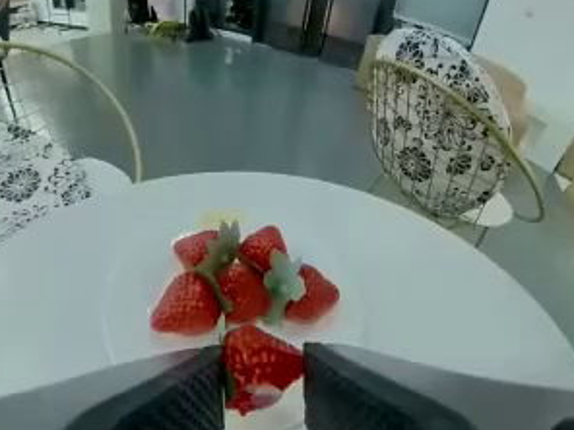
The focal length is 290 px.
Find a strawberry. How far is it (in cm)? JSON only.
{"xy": [318, 299], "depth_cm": 15.9}
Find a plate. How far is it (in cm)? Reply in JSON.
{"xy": [146, 268], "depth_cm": 17.9}
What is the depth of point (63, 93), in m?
2.191
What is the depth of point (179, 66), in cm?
278.6
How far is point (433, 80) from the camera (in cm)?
42.8
